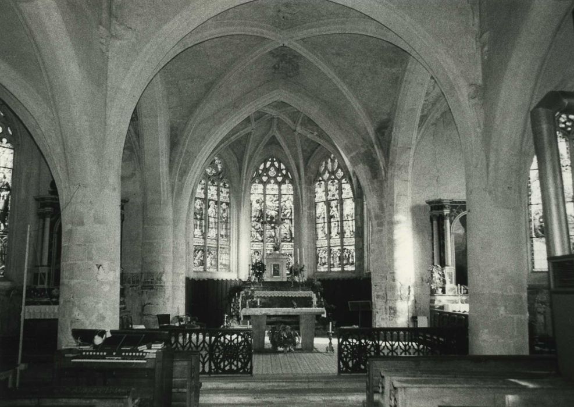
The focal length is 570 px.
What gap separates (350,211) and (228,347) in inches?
516

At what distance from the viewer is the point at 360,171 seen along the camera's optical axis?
17500 millimetres

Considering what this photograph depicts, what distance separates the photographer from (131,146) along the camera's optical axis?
1812 cm

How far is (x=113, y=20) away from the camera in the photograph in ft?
34.7

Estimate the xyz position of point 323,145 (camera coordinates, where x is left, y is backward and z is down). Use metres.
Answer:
(-1.40, -21.77, -2.20)

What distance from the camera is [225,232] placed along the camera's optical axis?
23438 millimetres

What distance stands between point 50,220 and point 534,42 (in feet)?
40.7

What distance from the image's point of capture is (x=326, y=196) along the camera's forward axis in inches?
928

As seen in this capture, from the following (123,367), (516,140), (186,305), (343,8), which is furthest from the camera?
(186,305)

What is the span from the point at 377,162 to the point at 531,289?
5562mm

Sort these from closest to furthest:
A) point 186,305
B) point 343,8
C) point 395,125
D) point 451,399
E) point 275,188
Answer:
point 451,399
point 343,8
point 395,125
point 186,305
point 275,188

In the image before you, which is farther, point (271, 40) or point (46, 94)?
point (271, 40)

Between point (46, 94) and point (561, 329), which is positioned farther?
point (46, 94)

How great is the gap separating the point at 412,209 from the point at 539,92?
7.26 m

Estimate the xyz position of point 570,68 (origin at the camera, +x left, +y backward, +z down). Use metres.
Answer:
(-5.57, -11.21, -2.65)

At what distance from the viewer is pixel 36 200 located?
1559 cm

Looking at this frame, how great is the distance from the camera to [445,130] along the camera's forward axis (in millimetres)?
18000

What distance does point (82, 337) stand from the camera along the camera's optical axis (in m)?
7.59

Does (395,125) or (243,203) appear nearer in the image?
(395,125)

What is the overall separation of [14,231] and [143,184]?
12.1ft

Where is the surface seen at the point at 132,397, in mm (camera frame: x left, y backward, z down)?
(1485, -5484, 1868)

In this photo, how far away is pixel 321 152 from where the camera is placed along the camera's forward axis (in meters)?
23.6

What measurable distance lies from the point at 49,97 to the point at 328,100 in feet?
28.2
